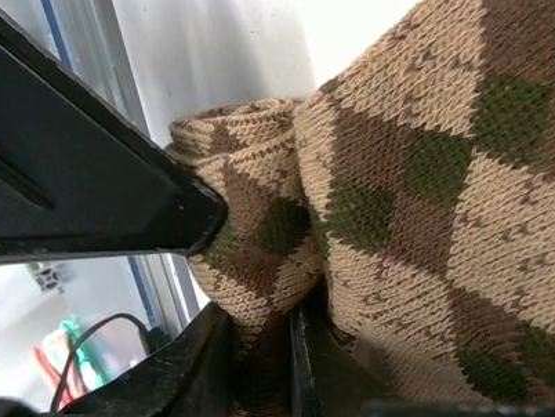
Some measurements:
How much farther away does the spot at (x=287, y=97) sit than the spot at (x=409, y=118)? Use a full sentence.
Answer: How much farther the spot at (x=287, y=97) is than the spot at (x=409, y=118) from the camera: 5.0 cm.
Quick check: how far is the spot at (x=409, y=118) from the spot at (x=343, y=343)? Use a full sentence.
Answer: distance from the spot at (x=409, y=118) to the spot at (x=343, y=343) is roughly 5.1 cm
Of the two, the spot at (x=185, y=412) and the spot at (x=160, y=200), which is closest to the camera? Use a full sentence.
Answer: Of the spot at (x=185, y=412) and the spot at (x=160, y=200), the shallower in depth is the spot at (x=185, y=412).
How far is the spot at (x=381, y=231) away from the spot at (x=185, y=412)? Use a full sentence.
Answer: The distance from the spot at (x=381, y=231) to the spot at (x=185, y=412) is 4.5 cm.
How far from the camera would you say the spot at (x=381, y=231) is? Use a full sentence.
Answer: The spot at (x=381, y=231) has a depth from the camera of 9.7 cm.
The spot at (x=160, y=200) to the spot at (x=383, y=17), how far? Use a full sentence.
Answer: The direct distance between the spot at (x=160, y=200) and the spot at (x=383, y=17) works out to 5.7 cm.
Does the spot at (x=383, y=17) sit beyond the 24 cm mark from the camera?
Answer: nope
